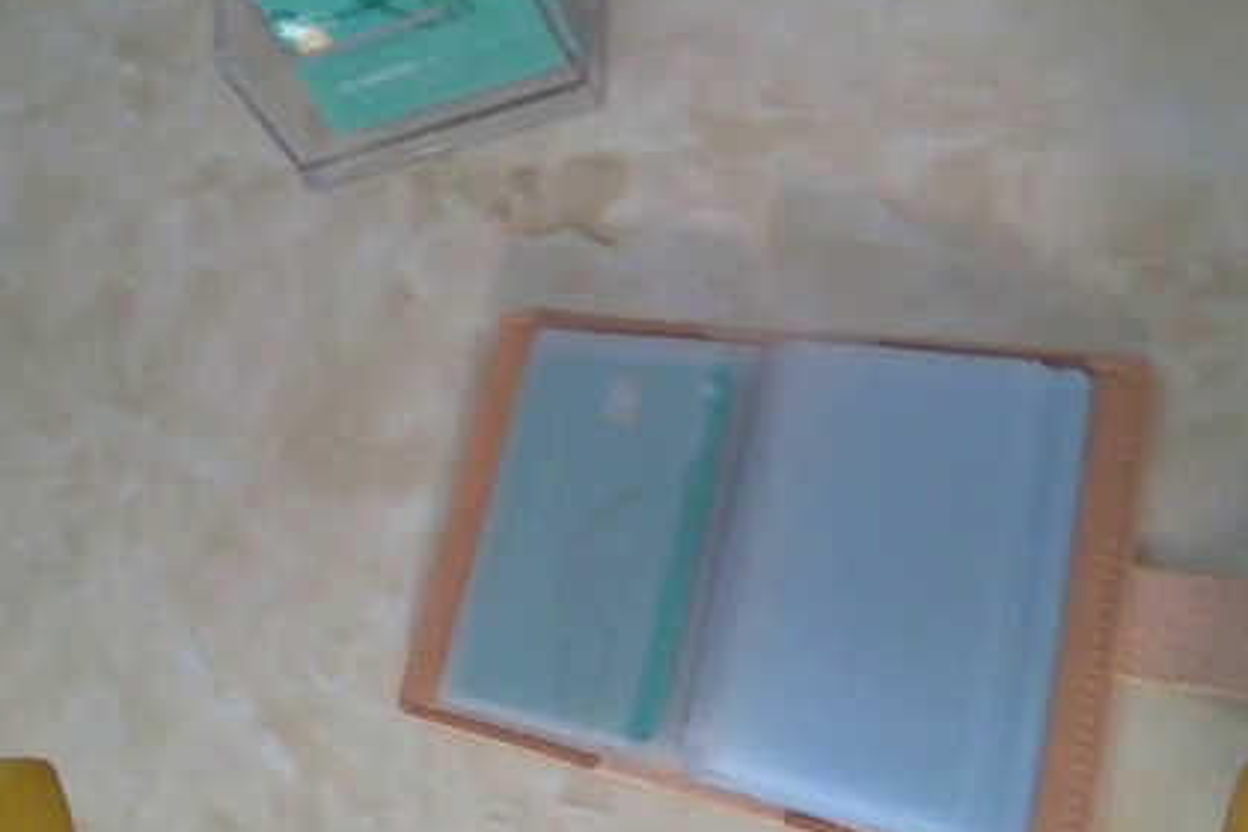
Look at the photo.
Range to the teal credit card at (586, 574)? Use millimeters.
269 millimeters.
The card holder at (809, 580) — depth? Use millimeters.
244 millimeters.
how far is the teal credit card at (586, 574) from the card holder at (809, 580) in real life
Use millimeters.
54 millimeters.
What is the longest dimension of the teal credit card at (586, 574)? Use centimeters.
9.4 centimeters.
